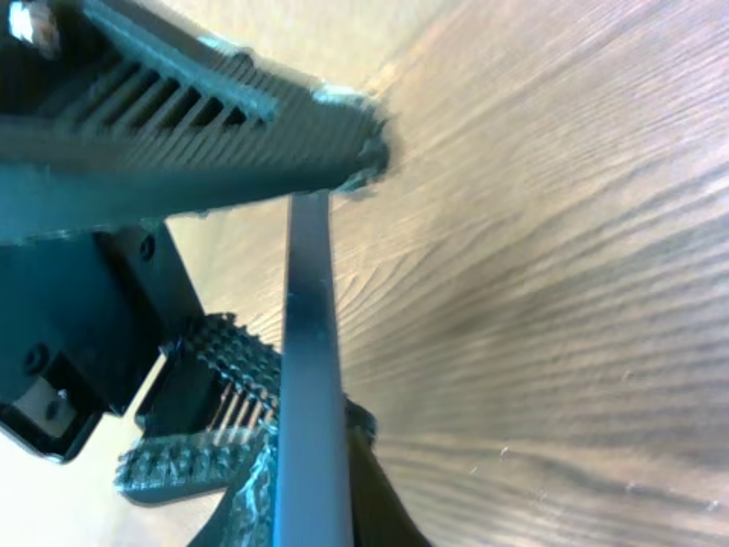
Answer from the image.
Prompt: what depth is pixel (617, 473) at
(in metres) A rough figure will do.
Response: 0.18 m

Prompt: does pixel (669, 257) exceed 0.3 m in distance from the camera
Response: No

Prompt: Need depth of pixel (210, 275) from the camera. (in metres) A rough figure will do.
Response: 0.83 m

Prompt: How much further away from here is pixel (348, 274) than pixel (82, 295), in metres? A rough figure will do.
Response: 0.28 m

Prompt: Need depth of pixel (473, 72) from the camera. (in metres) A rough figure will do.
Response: 0.37 m

